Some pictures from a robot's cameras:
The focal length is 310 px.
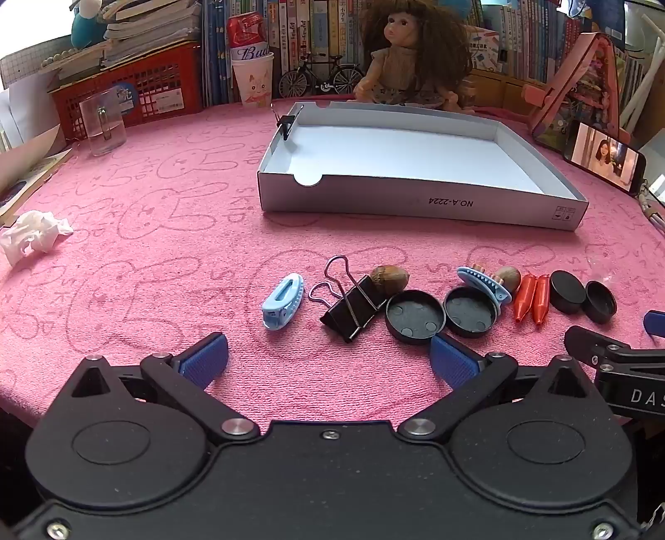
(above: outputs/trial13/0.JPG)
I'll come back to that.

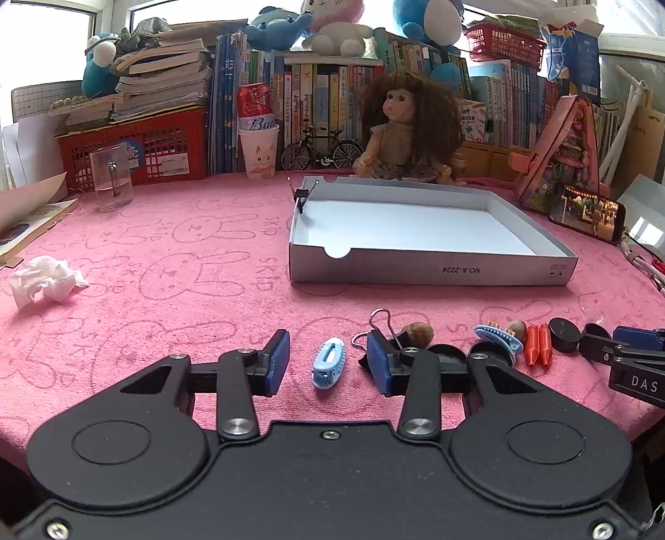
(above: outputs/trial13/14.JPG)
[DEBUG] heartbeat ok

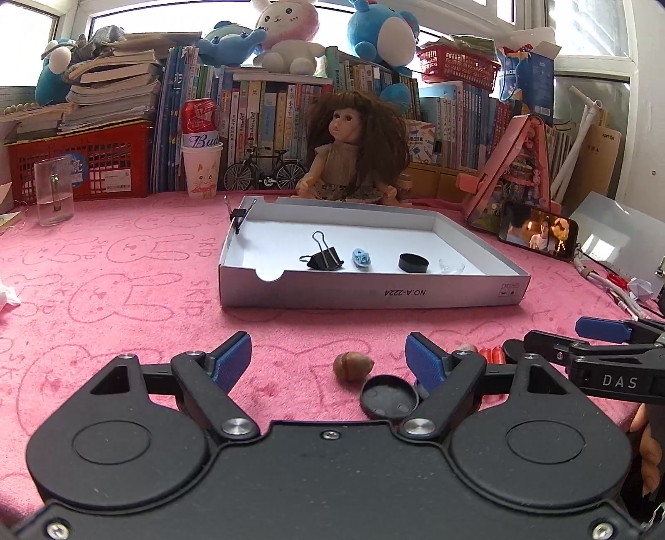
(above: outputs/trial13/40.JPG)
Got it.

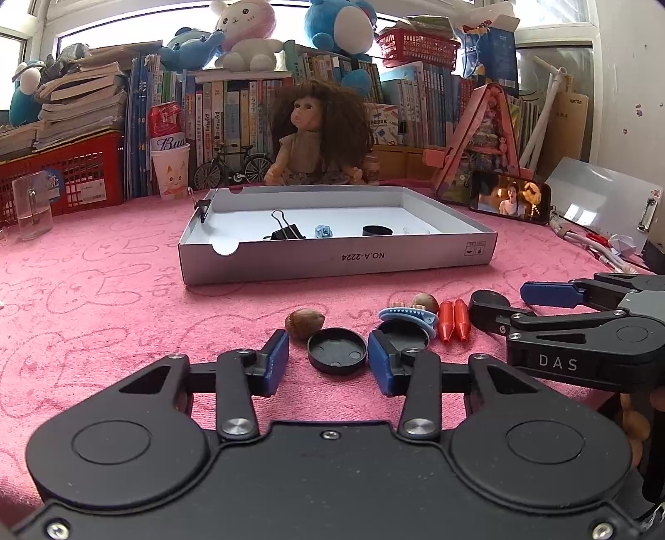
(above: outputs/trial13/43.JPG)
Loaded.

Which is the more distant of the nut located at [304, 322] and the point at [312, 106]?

the point at [312, 106]

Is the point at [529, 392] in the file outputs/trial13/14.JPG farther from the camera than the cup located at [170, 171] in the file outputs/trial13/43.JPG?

no

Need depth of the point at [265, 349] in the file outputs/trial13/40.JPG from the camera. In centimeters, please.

19.5 cm

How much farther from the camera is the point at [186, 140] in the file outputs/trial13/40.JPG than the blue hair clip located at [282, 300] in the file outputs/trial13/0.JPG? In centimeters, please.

30.0 cm

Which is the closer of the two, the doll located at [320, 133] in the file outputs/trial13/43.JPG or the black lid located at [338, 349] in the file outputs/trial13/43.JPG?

the black lid

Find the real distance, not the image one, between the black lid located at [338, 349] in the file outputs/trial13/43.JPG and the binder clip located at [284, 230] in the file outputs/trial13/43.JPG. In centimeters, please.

16.9 cm

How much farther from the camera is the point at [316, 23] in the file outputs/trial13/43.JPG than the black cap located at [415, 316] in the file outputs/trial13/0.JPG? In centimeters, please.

39.4 cm

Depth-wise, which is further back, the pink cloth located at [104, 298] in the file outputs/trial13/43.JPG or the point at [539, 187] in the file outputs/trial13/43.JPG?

the point at [539, 187] in the file outputs/trial13/43.JPG

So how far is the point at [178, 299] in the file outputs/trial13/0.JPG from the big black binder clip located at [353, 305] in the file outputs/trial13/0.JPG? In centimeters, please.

10.8 cm

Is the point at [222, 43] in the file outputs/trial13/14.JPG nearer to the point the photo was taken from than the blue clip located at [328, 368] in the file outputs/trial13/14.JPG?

no

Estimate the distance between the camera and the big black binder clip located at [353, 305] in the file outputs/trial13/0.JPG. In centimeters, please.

16.2 cm

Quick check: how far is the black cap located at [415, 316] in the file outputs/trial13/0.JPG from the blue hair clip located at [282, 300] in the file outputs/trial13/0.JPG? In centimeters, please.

7.4 cm

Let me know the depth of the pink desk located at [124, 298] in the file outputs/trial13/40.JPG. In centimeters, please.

21.6 cm

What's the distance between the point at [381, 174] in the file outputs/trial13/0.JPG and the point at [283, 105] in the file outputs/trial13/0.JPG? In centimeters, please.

31.7 cm

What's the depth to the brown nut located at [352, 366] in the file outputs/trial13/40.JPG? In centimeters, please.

17.1 cm

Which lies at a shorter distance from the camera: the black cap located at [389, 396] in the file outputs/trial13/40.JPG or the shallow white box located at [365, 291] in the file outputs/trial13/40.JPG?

the black cap

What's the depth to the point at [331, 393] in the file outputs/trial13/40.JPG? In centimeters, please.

16.7 cm

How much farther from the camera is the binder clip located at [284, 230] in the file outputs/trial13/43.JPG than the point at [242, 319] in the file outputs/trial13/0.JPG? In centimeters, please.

14.3 cm

